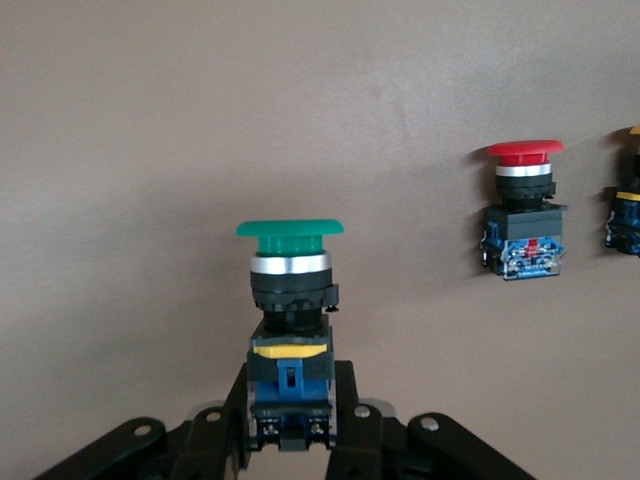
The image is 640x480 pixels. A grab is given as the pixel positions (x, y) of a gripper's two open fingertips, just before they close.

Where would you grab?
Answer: [[468, 217], [562, 198]]

